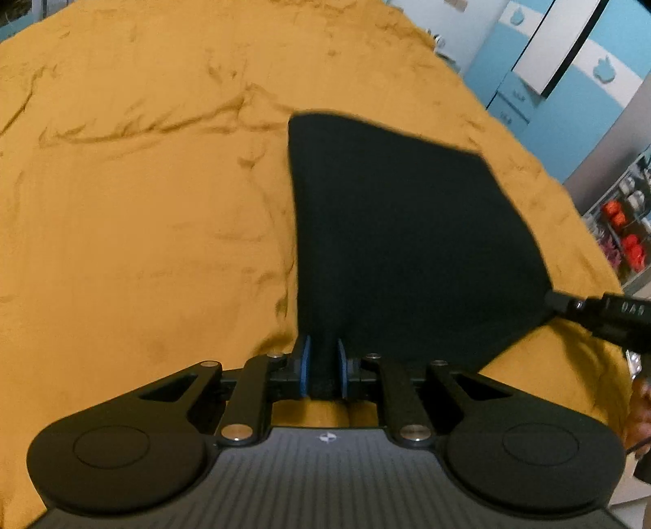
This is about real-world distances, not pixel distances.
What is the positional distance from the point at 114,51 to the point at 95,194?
45.3cm

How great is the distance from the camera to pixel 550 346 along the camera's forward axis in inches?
8.23

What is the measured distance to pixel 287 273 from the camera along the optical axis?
0.644 feet

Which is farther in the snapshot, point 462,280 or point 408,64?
point 408,64

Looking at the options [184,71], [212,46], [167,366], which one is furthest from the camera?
[212,46]

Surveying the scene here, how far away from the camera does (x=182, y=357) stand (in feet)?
0.48

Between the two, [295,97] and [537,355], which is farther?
[295,97]

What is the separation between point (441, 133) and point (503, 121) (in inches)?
61.82

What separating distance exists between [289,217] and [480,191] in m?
0.19

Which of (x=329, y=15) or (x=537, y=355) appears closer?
(x=537, y=355)

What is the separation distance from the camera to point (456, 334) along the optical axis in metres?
0.19

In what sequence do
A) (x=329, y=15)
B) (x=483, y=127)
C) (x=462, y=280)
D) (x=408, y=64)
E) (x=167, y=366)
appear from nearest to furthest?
(x=167, y=366), (x=462, y=280), (x=483, y=127), (x=408, y=64), (x=329, y=15)

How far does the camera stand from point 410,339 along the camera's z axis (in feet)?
0.58

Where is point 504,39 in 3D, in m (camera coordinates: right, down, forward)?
(1.203, -1.534, 1.315)

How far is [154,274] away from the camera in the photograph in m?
0.17

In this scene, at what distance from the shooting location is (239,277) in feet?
0.60

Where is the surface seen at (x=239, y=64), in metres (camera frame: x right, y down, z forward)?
(-0.136, -0.326, 0.391)

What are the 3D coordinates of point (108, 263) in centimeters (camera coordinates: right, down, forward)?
(-13.8, -0.4, 15.8)

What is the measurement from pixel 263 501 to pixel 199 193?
21.3cm

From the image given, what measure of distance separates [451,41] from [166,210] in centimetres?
231.3

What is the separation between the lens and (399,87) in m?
0.48

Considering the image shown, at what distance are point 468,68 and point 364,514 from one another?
8.323 feet

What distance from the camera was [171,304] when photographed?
0.16 meters
